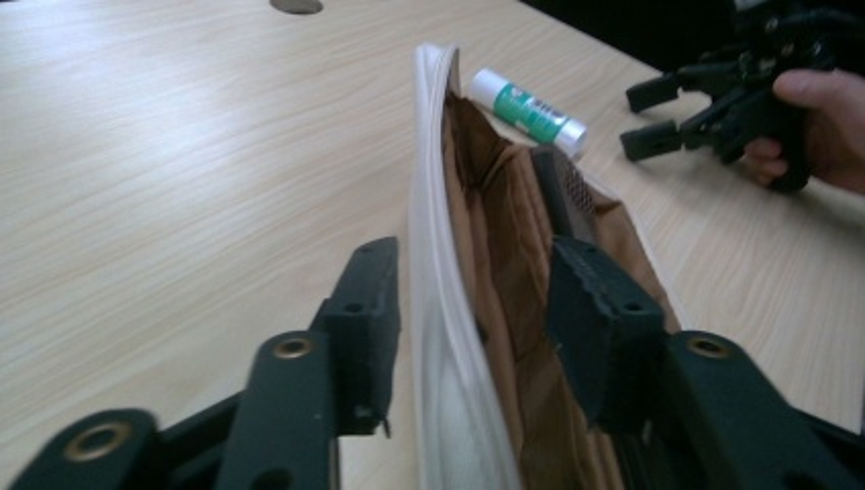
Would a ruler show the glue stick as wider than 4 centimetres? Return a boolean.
false
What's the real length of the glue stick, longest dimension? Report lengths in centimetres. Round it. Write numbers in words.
ten centimetres
